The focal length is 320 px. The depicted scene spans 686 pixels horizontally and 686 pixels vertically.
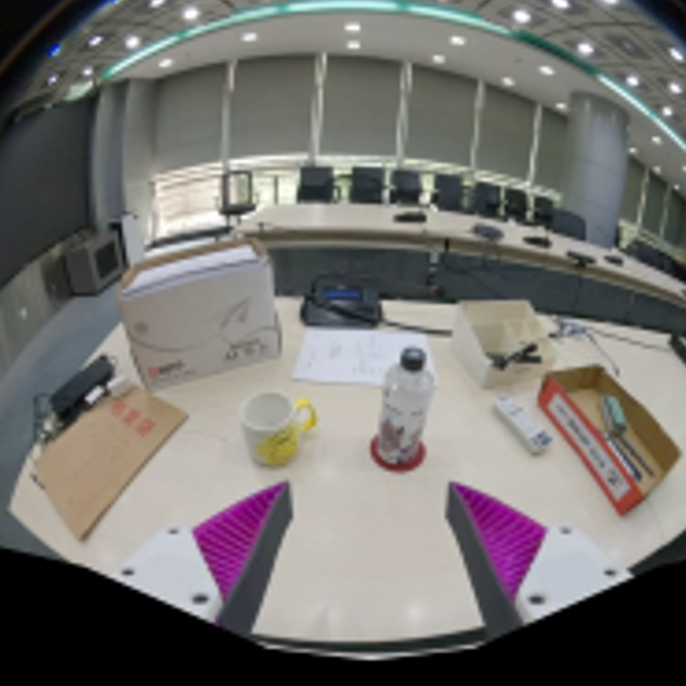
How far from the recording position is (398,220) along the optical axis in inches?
76.51

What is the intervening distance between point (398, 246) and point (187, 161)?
4.311 m

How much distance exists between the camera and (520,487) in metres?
0.420

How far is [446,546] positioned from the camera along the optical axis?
351 mm

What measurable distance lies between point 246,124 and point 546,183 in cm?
546.3

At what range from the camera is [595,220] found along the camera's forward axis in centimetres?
322.4

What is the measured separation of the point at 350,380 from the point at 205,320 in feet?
1.012

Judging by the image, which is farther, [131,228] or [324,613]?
[131,228]

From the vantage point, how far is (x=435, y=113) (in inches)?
161.74

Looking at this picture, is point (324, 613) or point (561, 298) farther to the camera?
point (561, 298)

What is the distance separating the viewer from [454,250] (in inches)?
71.21

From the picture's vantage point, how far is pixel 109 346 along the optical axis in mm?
741

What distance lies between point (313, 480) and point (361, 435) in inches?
4.67

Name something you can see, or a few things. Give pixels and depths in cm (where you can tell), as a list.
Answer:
- brown flat package [109, 454]: 44.5 cm
- yellow mug [276, 428]
- white table [365, 528]: 38.2 cm
- open red-rimmed box [609, 435]
- clear water bottle [406, 406]
- white box [202, 317]: 57.2 cm

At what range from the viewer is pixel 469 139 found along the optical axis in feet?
14.340

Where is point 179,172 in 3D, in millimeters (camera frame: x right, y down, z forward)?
(-2673, -2761, 4154)

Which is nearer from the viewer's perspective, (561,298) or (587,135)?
(561,298)

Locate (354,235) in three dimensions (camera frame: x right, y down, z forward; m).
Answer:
(0.056, -0.631, 1.828)
